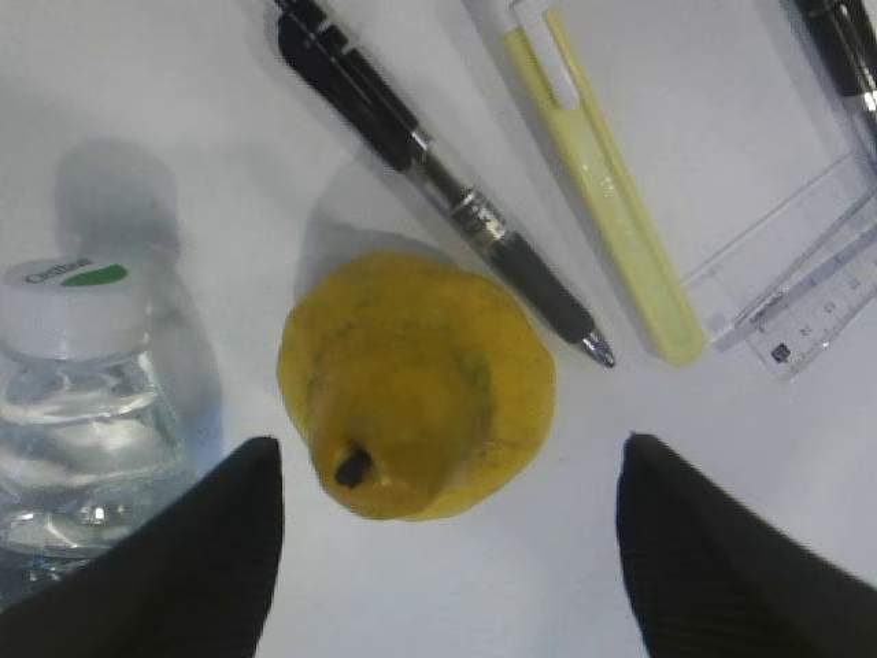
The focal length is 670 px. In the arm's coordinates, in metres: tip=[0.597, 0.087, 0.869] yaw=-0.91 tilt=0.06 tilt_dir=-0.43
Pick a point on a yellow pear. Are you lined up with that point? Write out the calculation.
Yellow pear: pixel (413, 385)
Where the gripper would land: (447, 442)
Offset right in the image ≈ -0.007 m
Offset up in the image ≈ 0.009 m
Image right, in the arm's axes = (cos(yaw), sin(yaw)) = (cos(-0.91), sin(-0.91)) = (0.614, -0.790)
Image up, in the arm's axes = (-sin(yaw), cos(yaw)) = (0.790, 0.614)
Move = offset right × image right + offset up × image up = -0.007 × (0.614, -0.790) + 0.009 × (0.790, 0.614) = (0.003, 0.011) m
Goal = tip + move = (0.597, 0.087) + (0.003, 0.011) = (0.600, 0.098) m
Length of the move = √(0.003² + 0.011²) = 0.011 m
Lined up (within 0.02 m)? 0.011 < 0.02, so yes
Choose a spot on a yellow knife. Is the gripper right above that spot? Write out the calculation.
Yellow knife: pixel (603, 192)
Where the gripper would land: (447, 442)
Offset right in the image ≈ 0.049 m
Offset up in the image ≈ 0.037 m
Image right, in the arm's axes = (cos(yaw), sin(yaw)) = (cos(-0.91), sin(-0.91)) = (0.614, -0.790)
Image up, in the arm's axes = (-sin(yaw), cos(yaw)) = (0.790, 0.614)
Move = offset right × image right + offset up × image up = 0.049 × (0.614, -0.790) + 0.037 × (0.790, 0.614) = (0.059, -0.016) m
Goal = tip + move = (0.597, 0.087) + (0.059, -0.016) = (0.656, 0.071) m
Length of the move = √(0.059² + (-0.016)²) = 0.061 m
Lined up (within 0.02 m)? 0.061 ≥ 0.02, so no
